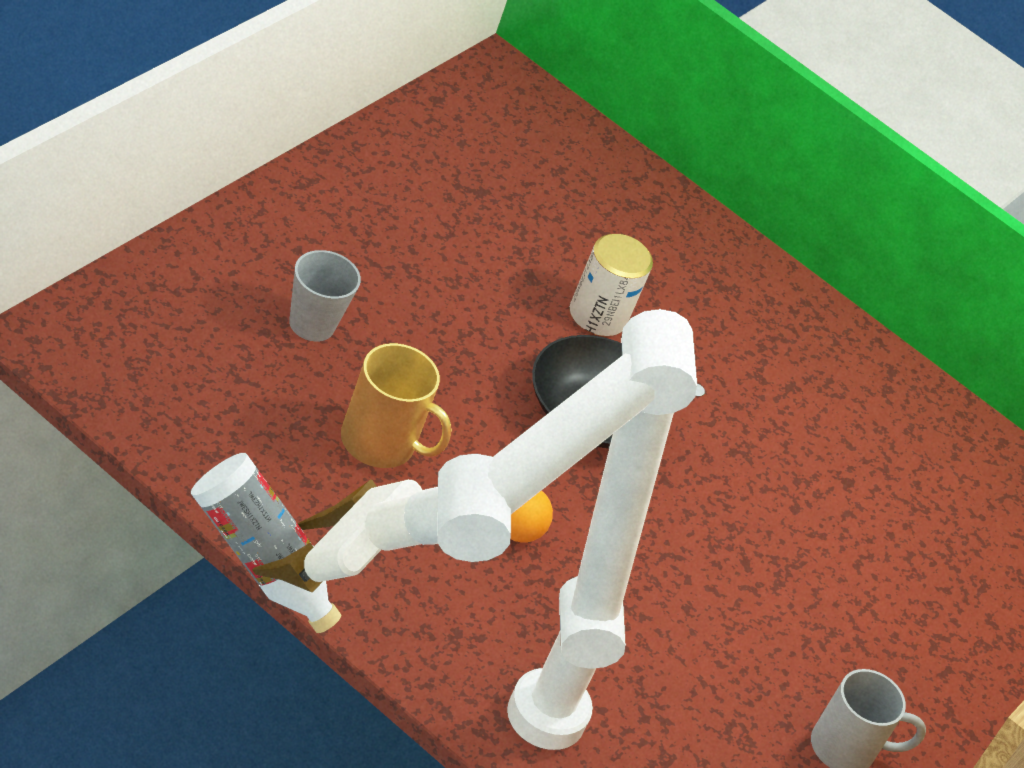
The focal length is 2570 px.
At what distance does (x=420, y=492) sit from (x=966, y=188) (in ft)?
3.58

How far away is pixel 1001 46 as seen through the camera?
539.2cm

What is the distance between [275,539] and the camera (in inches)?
97.30

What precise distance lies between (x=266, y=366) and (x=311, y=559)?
61.2 cm

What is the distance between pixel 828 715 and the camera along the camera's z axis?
9.018 ft

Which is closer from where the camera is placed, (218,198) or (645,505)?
(645,505)

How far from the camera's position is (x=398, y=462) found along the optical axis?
2889mm

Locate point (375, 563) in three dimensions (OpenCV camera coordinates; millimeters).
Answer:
(-148, 195, 2788)

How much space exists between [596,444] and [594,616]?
0.31 meters

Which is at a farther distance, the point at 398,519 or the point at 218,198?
the point at 218,198

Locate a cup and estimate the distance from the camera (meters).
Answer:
[321,293], 3.011 meters

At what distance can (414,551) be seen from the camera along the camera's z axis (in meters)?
2.81

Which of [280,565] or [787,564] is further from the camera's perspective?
[787,564]

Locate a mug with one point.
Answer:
(862, 721)

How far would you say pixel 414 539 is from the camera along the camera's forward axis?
230.7 centimetres

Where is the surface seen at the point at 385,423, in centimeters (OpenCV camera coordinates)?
(-13.9, 4.3, 283.4)

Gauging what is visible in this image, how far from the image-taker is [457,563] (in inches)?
111.04

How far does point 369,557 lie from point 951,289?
1.12 metres

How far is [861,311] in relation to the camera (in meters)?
3.30
